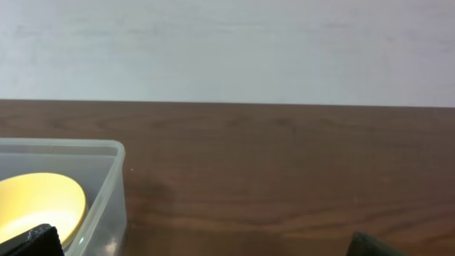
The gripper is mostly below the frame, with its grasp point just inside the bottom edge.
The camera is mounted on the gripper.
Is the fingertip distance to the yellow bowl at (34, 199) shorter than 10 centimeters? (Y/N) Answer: N
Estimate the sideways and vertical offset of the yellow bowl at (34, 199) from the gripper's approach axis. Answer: left: 16.4 centimeters, then down: 10.1 centimeters
